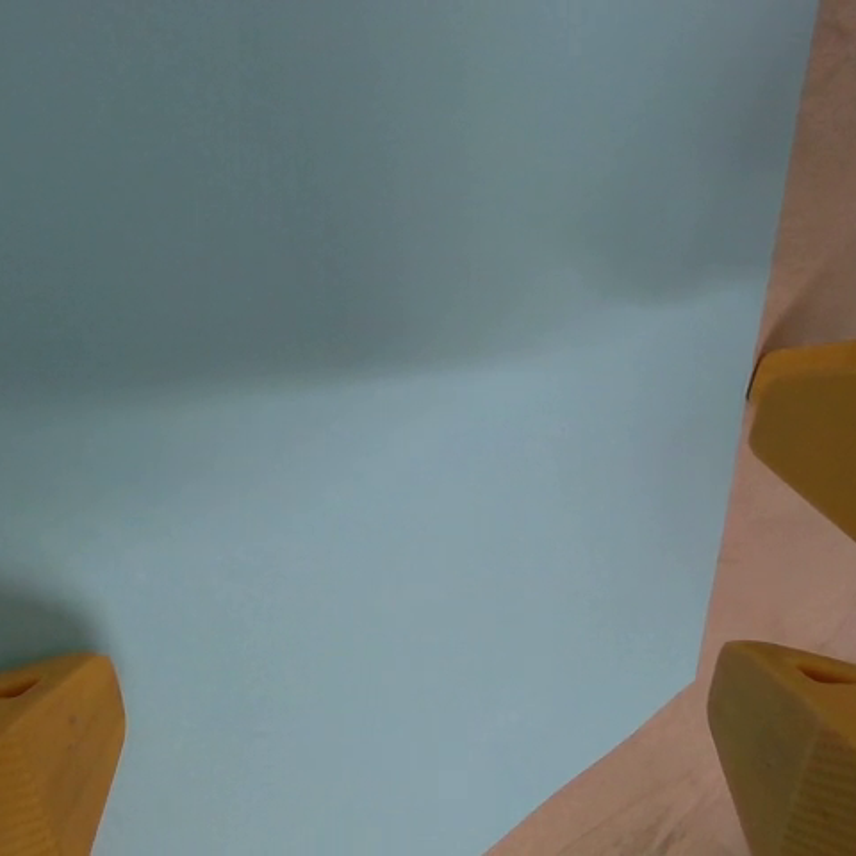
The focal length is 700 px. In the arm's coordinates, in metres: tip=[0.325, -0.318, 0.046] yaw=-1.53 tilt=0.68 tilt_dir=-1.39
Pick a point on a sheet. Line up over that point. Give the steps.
Sheet: at (321, 357)
Where the gripper would land: (302, 585)
Offset right in the picture: about 0.005 m
Offset up in the picture: about 0.038 m
Picture right, in the arm's axes = (cos(yaw), sin(yaw)) = (cos(-1.53), sin(-1.53)) = (0.041, -0.999)
Picture up, in the arm's axes = (-sin(yaw), cos(yaw)) = (0.999, 0.041)
Move = offset right * picture right + offset up * picture up = 0.005 * (0.041, -0.999) + 0.038 * (0.999, 0.041) = (0.038, -0.003) m
Target = tip + move = (0.325, -0.318) + (0.038, -0.003) = (0.363, -0.321) m
Length of the move = sqrt(0.038^2 + (-0.003)^2) = 0.038 m
Lined up before moving (within 0.02 m)? 0.038 >= 0.02, so no
